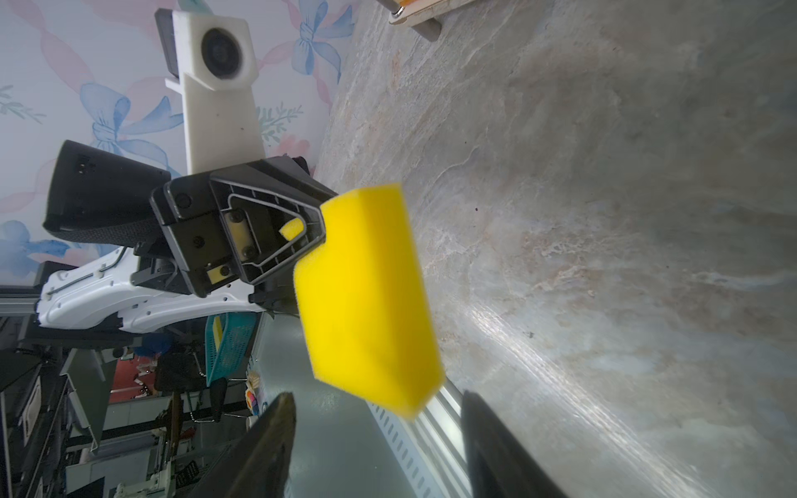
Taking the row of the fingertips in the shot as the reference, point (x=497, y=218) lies above it.
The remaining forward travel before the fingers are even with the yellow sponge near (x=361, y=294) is 3.6 centimeters.
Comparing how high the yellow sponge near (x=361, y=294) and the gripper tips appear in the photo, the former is higher.
